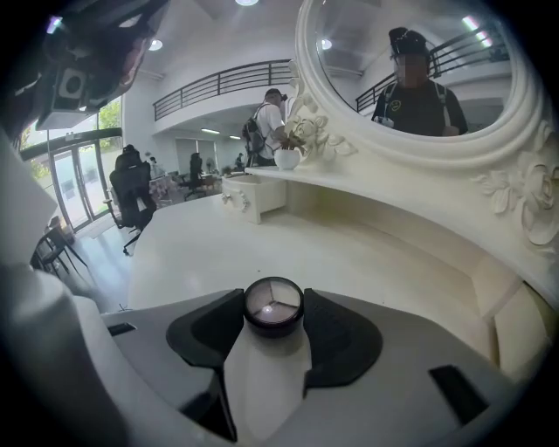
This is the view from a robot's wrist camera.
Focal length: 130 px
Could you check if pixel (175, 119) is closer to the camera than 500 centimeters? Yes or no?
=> yes
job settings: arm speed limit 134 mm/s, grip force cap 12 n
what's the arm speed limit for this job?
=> 134 mm/s
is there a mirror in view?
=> yes, there is
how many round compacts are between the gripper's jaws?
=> one
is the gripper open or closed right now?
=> it's partly open, with its jaws on either side of a round item.
